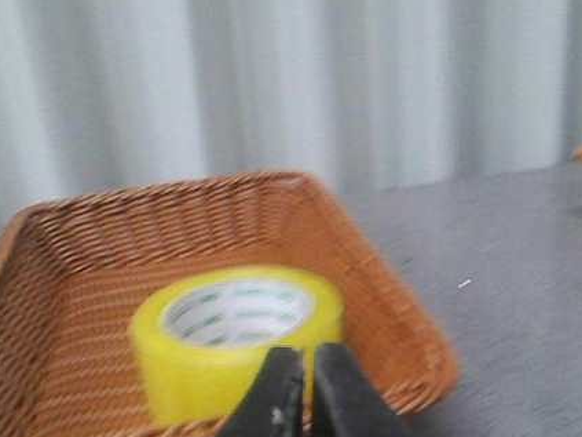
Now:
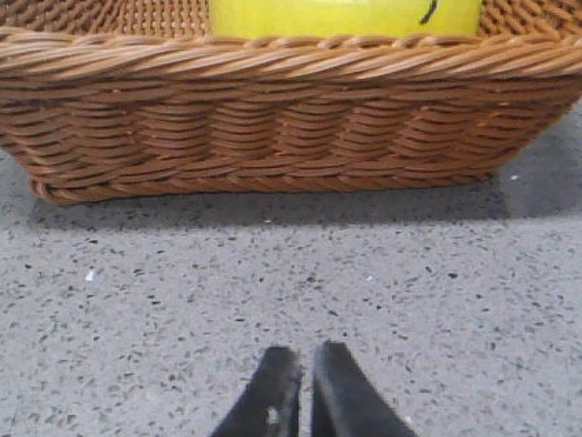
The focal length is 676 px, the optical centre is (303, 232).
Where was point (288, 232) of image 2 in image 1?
out of view
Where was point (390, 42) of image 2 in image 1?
hidden
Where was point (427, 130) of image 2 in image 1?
out of view
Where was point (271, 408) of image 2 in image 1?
on the gripper
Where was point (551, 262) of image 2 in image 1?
out of view
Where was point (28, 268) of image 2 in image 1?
out of view
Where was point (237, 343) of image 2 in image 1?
out of view
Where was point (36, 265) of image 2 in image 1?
out of view
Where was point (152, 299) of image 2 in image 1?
out of view
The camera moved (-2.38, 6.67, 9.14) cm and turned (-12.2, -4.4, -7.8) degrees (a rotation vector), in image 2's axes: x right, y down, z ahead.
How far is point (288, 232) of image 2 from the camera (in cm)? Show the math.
Match in image 1: out of view, so can't triangulate
Depth ≈ 23.2 cm
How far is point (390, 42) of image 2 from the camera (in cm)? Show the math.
Match in image 1: hidden, so can't triangulate
Depth ≈ 19.5 cm
